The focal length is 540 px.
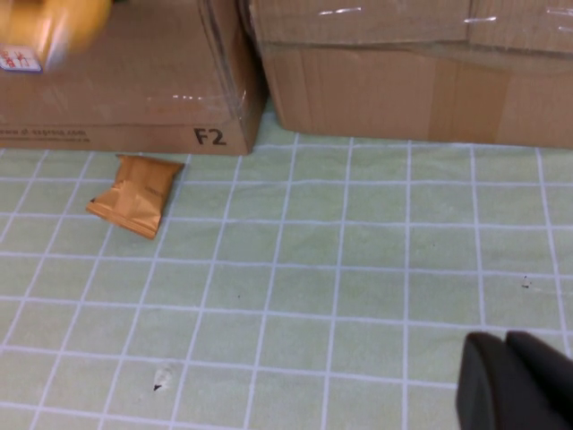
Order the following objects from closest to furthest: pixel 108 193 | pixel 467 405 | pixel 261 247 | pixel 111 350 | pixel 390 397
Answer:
1. pixel 467 405
2. pixel 390 397
3. pixel 111 350
4. pixel 261 247
5. pixel 108 193

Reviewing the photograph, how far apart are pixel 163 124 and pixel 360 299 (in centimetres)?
21.9

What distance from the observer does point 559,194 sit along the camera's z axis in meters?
0.400

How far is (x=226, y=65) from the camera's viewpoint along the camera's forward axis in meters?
0.393

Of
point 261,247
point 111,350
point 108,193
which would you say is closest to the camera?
point 111,350

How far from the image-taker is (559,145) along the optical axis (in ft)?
1.376

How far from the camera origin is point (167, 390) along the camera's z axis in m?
0.359

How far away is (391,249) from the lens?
394 mm

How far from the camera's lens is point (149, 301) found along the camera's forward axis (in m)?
0.401

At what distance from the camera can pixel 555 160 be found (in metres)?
0.418

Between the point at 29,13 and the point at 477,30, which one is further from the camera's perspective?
the point at 29,13

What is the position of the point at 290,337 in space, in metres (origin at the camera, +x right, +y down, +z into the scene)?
(0.004, 0.074, 0.367)

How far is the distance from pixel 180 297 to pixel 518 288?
0.769 feet

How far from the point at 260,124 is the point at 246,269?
15.2cm

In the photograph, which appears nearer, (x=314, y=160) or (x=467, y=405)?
(x=467, y=405)

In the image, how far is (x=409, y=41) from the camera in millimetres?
364

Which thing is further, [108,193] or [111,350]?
[108,193]

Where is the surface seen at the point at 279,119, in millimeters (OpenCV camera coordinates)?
(-4, -94, 469)

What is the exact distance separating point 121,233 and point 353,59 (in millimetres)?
227

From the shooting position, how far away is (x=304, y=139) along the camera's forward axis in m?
0.473

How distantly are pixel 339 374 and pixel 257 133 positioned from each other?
234mm

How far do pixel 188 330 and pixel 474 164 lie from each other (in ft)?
0.827

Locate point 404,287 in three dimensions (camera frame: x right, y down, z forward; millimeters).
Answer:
(83, 41, 375)
